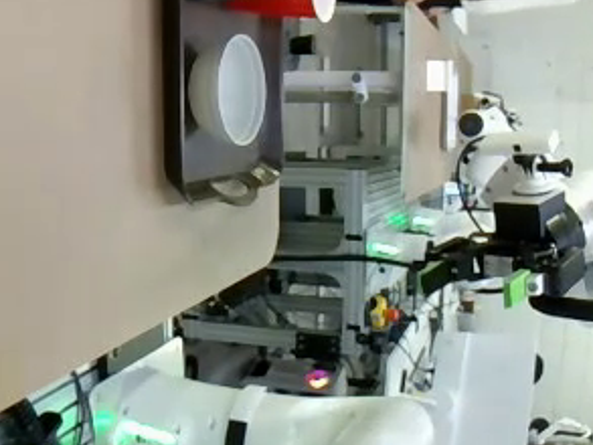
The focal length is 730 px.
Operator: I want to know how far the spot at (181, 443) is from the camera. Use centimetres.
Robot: Approximately 90.6 cm.
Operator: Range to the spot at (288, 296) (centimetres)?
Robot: Depth: 229.9 cm.
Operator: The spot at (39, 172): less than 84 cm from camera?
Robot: Yes.
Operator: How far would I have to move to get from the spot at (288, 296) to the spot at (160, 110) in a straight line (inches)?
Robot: approx 61.5 in
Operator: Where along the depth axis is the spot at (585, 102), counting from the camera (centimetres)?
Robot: 415.7 cm.
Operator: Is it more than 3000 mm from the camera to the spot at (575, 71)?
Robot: Yes.
